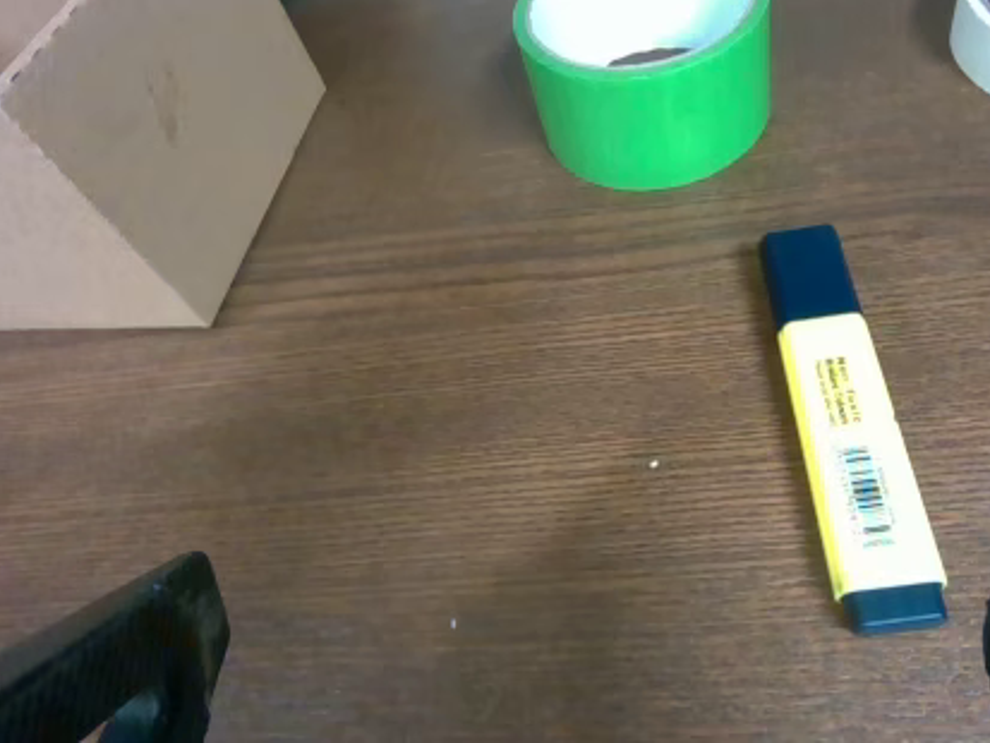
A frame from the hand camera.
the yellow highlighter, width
0.024 meters
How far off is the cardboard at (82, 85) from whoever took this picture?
0.224 meters
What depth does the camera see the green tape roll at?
0.308 meters
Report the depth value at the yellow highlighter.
0.187 meters
